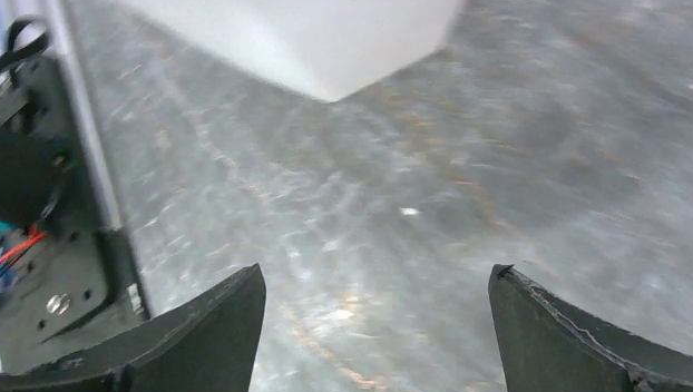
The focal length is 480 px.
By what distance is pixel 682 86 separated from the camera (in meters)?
0.188

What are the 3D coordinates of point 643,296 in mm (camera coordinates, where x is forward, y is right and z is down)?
(177, 116, 39)

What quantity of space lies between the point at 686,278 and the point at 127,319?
0.919 feet

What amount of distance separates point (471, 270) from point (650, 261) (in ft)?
0.231

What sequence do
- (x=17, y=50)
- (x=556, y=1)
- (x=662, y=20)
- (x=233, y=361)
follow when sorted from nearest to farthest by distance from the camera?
(x=233, y=361) < (x=662, y=20) < (x=556, y=1) < (x=17, y=50)

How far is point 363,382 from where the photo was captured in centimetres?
21.7

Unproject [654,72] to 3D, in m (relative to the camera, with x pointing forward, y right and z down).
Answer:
(0.194, 0.129, -0.052)

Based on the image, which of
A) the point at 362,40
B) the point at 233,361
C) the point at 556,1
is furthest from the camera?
the point at 362,40

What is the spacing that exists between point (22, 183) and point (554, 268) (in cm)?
29.2

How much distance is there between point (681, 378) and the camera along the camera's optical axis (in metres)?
0.059

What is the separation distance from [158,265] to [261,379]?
0.311 feet

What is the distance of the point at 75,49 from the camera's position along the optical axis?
36.3cm

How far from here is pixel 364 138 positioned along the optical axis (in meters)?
0.246

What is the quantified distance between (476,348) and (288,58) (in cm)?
18.4

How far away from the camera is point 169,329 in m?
0.096

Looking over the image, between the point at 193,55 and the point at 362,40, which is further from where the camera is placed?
the point at 193,55

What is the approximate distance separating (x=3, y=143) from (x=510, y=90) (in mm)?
276

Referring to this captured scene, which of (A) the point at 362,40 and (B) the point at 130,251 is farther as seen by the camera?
(B) the point at 130,251

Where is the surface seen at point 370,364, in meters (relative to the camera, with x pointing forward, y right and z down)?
(0.218, 0.011, 0.078)

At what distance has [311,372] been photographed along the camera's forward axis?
229 millimetres

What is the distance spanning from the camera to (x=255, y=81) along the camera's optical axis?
28.5 cm

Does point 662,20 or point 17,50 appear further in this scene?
point 17,50

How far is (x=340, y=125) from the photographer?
0.254 meters
